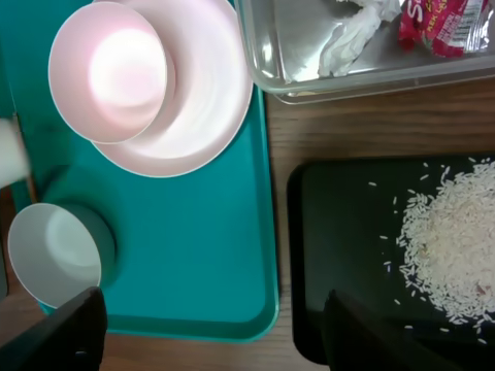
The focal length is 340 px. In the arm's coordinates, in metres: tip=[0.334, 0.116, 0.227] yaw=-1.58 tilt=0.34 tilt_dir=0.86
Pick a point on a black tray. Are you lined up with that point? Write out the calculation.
Black tray: at (342, 214)
Going straight down, the gripper lands at: (279, 172)
Error right in the picture ≈ 0.060 m
Error up in the picture ≈ -0.036 m
Picture right, in the arm's axes = (cos(yaw), sin(yaw)) = (cos(-1.58), sin(-1.58)) = (-0.009, -1.000)
Picture up, in the arm's axes = (-sin(yaw), cos(yaw)) = (1.000, -0.009)
Move = error right · picture right + error up · picture up = 0.060 · (-0.009, -1.000) + (-0.036) · (1.000, -0.009) = (-0.037, -0.060) m
Target = tip + move = (0.334, 0.116) + (-0.037, -0.060) = (0.297, 0.056) m
Distance to move = √((-0.037)² + (-0.060)²) = 0.070 m
Lined up (within 0.02 m)? 0.070 ≥ 0.02, so no
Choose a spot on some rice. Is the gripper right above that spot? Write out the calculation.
Rice: at (468, 228)
Going straight down, the gripper lands at: (279, 172)
Error right in the picture ≈ 0.157 m
Error up in the picture ≈ -0.037 m
Picture right, in the arm's axes = (cos(yaw), sin(yaw)) = (cos(-1.58), sin(-1.58)) = (-0.009, -1.000)
Picture up, in the arm's axes = (-sin(yaw), cos(yaw)) = (1.000, -0.009)
Move = error right · picture right + error up · picture up = 0.157 · (-0.009, -1.000) + (-0.037) · (1.000, -0.009) = (-0.038, -0.157) m
Target = tip + move = (0.334, 0.116) + (-0.038, -0.157) = (0.296, -0.041) m
Distance to move = √((-0.038)² + (-0.157)²) = 0.162 m
Lined up (within 0.02 m)? 0.162 ≥ 0.02, so no
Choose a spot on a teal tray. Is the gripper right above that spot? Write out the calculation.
Teal tray: at (189, 289)
Going straight down, the gripper lands at: (279, 172)
Error right in the picture ≈ -0.091 m
Error up in the picture ≈ -0.136 m
Picture right, in the arm's axes = (cos(yaw), sin(yaw)) = (cos(-1.58), sin(-1.58)) = (-0.009, -1.000)
Picture up, in the arm's axes = (-sin(yaw), cos(yaw)) = (1.000, -0.009)
Move = error right · picture right + error up · picture up = -0.091 · (-0.009, -1.000) + (-0.136) · (1.000, -0.009) = (-0.135, 0.092) m
Target = tip + move = (0.334, 0.116) + (-0.135, 0.092) = (0.199, 0.208) m
Distance to move = √((-0.135)² + 0.092²) = 0.163 m
Lined up (within 0.02 m)? 0.163 ≥ 0.02, so no
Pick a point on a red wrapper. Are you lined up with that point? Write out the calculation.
Red wrapper: at (443, 24)
Going straight down, the gripper lands at: (279, 172)
Error right in the picture ≈ 0.111 m
Error up in the picture ≈ 0.116 m
Picture right, in the arm's axes = (cos(yaw), sin(yaw)) = (cos(-1.58), sin(-1.58)) = (-0.009, -1.000)
Picture up, in the arm's axes = (-sin(yaw), cos(yaw)) = (1.000, -0.009)
Move = error right · picture right + error up · picture up = 0.111 · (-0.009, -1.000) + 0.116 · (1.000, -0.009) = (0.115, -0.112) m
Target = tip + move = (0.334, 0.116) + (0.115, -0.112) = (0.449, 0.004) m
Distance to move = √(0.115² + (-0.112)²) = 0.161 m
Lined up (within 0.02 m)? 0.161 ≥ 0.02, so no
